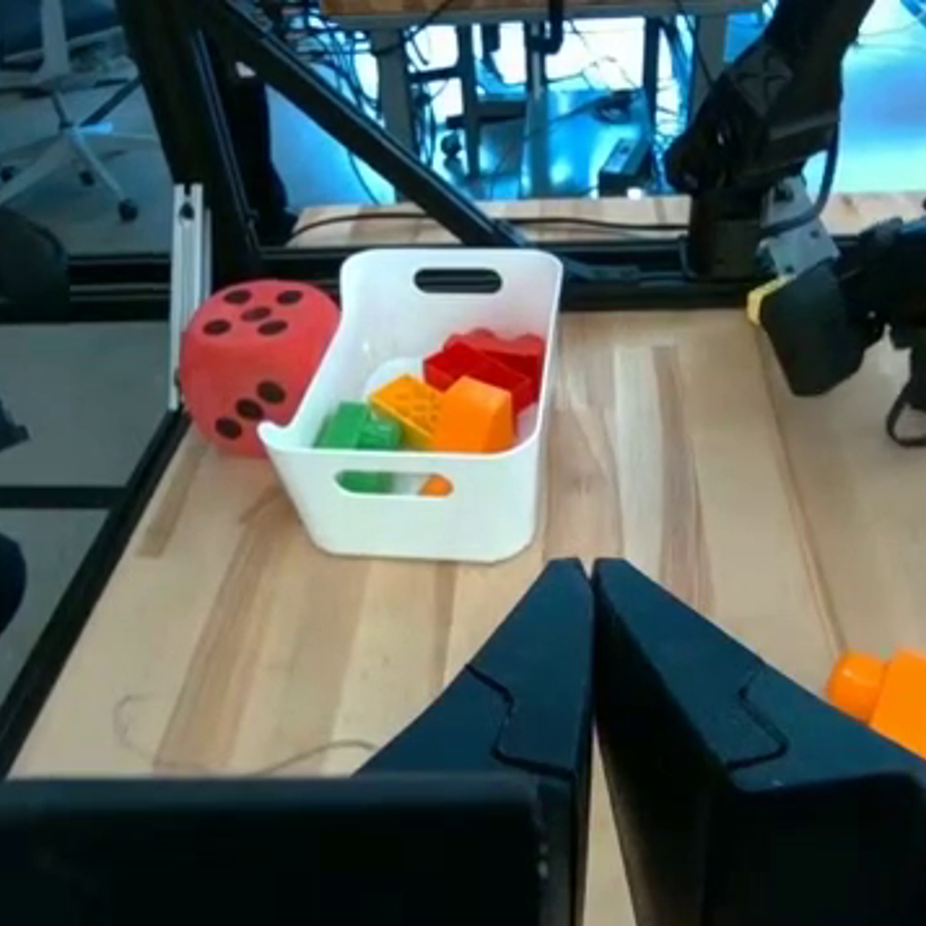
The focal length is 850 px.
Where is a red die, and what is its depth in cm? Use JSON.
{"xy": [263, 325], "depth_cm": 47.8}
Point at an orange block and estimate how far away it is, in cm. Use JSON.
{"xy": [909, 696], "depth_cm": 33.7}
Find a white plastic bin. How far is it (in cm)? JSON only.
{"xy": [478, 522], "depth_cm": 41.7}
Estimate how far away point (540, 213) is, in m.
0.732
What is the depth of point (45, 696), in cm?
39.4
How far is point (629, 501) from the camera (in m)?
0.471
